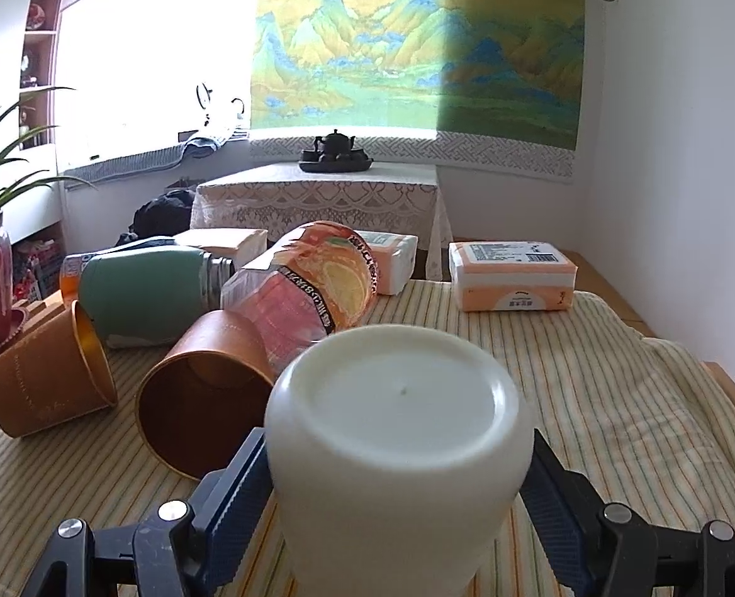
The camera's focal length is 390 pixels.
Query: Range to the point at 461,293? Use centimetres. Just the number.
Result: 33.6
Query: How far into the scene is the point at 426,498, counting from the camera? Use centimetres. Just the number.
Result: 6.8
Query: What's the front-to-back distance from the point at 118,272 to the point at 511,148, relative to the camera? Use centimetres. Just the number.
Result: 125.9
Query: From where the camera is, is the point at 534,319 the more distant one compared to the point at 259,61? Yes or no?
Result: No.
